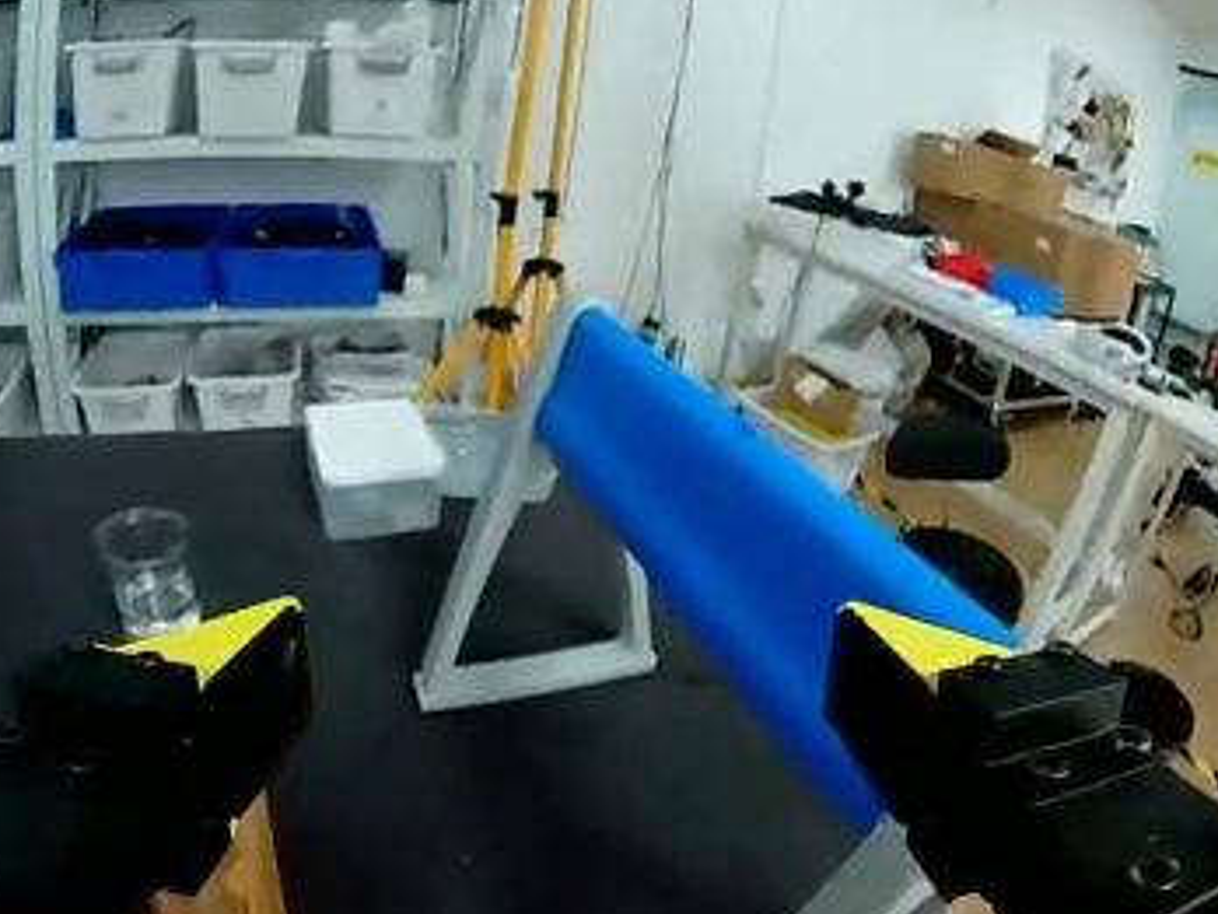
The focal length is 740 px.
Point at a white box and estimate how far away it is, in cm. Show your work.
Location: (379, 467)
Edge pixels: (309, 476), (445, 460)
Span in the image = √((445 − 309)² + (476 − 460)²) = 137 px
Physical span ≈ 11.4 cm
Distance from the camera = focal length × physical span / span in the image = 740 × 11.4 / 137 = 61.6 cm
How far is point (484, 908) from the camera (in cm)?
29.8
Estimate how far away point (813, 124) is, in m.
2.839
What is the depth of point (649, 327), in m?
2.801
